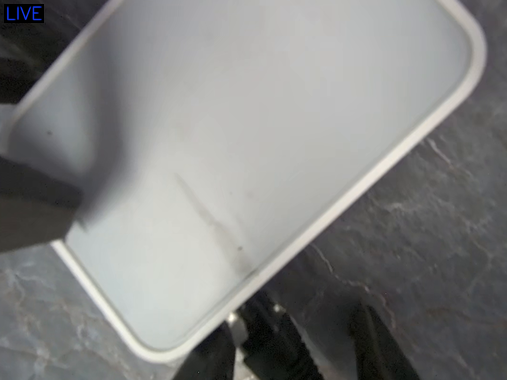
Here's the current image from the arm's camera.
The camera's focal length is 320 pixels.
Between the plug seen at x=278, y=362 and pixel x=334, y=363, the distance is 22 millimetres.
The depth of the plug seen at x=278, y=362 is 94 millimetres.
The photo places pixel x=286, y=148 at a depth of 76 millimetres.
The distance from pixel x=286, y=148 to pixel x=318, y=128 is 9 millimetres.
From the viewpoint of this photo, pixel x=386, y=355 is 76 millimetres away.
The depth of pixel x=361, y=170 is 72 millimetres.
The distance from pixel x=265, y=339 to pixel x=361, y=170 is 52 millimetres.
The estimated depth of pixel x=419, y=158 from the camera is 87 millimetres.
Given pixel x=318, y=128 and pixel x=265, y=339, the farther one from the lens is pixel x=265, y=339.
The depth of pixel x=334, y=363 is 105 millimetres.
